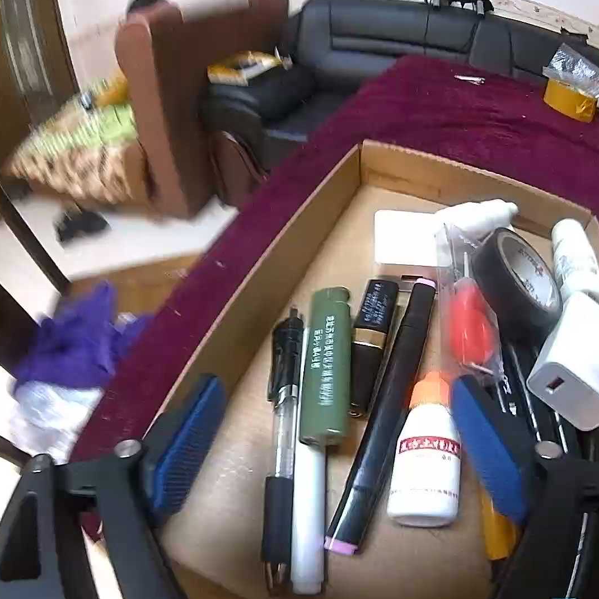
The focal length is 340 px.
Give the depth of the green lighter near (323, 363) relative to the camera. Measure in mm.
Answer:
147 mm.
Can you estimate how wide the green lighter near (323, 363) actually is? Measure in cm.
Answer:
1.9 cm.
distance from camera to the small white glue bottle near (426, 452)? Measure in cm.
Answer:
11.5 cm.
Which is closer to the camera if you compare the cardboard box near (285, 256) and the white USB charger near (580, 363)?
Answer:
The white USB charger.
